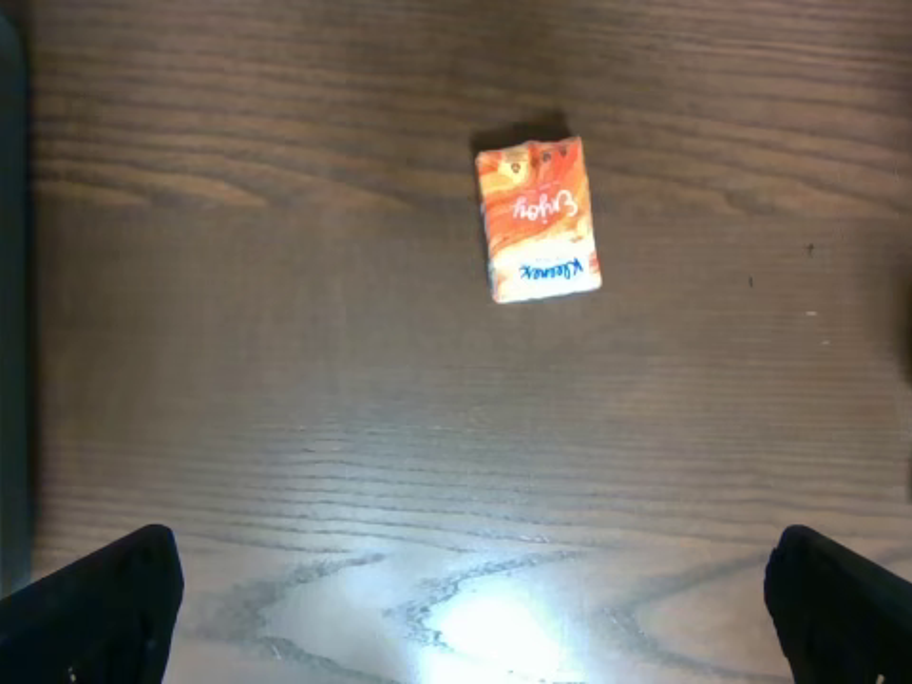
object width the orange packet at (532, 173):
5.0 cm
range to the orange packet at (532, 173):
29.5 cm
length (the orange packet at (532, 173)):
7.5 cm
